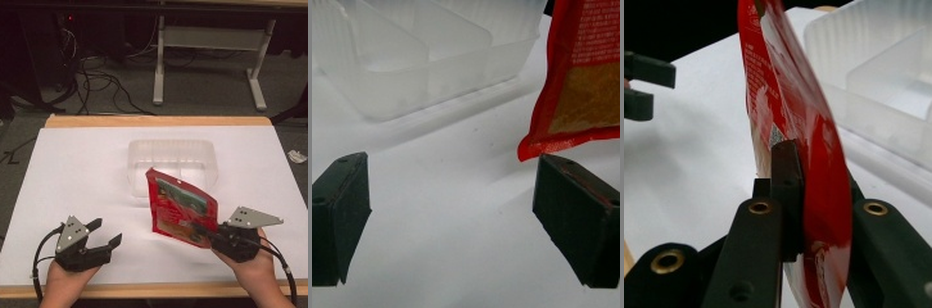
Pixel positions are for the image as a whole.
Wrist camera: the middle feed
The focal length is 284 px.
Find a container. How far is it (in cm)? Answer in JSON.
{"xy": [423, 52], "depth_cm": 23.9}
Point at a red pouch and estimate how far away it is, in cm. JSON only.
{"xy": [616, 64], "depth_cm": 17.2}
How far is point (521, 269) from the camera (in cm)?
17.1
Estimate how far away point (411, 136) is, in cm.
24.6
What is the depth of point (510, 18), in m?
0.33
